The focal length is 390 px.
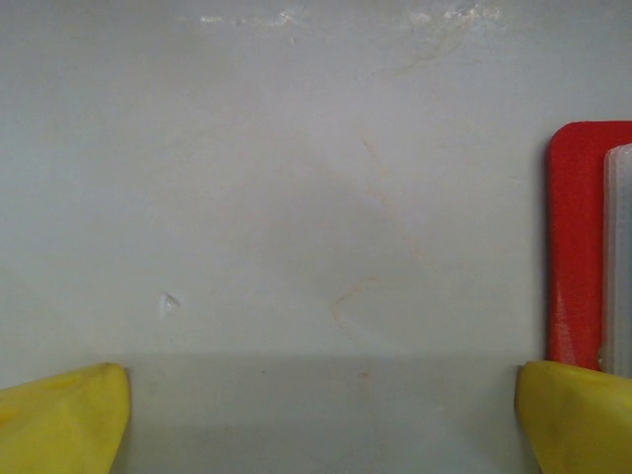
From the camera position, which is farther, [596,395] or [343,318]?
[343,318]

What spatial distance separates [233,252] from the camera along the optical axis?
0.092 meters

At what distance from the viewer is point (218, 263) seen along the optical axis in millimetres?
92

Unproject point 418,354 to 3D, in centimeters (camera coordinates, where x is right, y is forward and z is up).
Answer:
(2.4, 9.2, -2.8)

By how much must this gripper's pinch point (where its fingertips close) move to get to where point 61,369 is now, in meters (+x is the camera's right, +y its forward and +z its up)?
(-0.064, 0.000, 0.002)

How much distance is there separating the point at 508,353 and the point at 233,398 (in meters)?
0.067

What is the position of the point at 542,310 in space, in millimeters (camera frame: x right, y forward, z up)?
(54, 92, -18)

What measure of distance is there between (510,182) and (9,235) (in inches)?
4.74

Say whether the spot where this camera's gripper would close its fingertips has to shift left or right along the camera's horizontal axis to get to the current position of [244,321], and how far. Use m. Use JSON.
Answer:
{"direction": "left", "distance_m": 0.019}

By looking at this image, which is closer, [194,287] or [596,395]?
[596,395]

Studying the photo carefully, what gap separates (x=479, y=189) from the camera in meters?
0.091

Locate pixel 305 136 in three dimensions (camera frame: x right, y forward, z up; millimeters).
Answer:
(-3, 91, 23)

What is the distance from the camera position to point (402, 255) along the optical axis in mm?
92

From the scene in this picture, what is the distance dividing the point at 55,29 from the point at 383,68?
0.257ft

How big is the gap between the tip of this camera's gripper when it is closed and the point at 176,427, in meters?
0.037

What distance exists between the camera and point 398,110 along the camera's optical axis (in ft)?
0.298

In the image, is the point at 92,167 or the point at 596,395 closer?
the point at 596,395

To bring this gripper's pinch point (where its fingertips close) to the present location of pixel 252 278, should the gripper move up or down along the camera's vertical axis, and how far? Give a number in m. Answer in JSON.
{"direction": "up", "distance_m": 0.025}

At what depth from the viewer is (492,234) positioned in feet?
0.299

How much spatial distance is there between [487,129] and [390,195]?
2.7 centimetres

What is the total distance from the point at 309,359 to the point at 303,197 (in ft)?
0.127

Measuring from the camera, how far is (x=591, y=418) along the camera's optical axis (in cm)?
6.9

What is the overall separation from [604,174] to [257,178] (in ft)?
0.254

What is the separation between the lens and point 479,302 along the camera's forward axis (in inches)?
3.61

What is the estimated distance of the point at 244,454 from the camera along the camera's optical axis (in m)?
0.094
